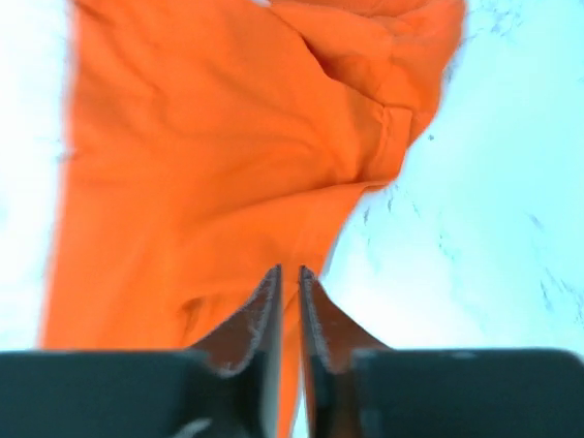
How much is the distance from the surface at [178, 159] to the surface at [18, 197]? Roughly is fine. Don't use digits. Answer: five inches
How much is the distance from the surface at [362, 88] to the surface at [243, 262]? Roughly is fine. Don't use digits. Answer: five inches
How much is the distance from the surface at [142, 158] to the surface at [449, 87]? Roughly is fine. Don't use digits. Answer: eight inches
i need the depth for the surface at [178, 159]
Roughly is fine. Don't use digits. Answer: eleven inches
please estimate depth for the surface at [579, 55]
Roughly is fine. Don't use digits. Answer: ten inches
In this image, is the surface at [243, 262] over 5 inches away from the camera? Answer: yes
I'm checking: the surface at [362, 88] further than 5.5 inches from the camera? Answer: yes
How far away from the viewer does the surface at [18, 197] sit? Roughly is fine. Don't use digits. Answer: eleven inches
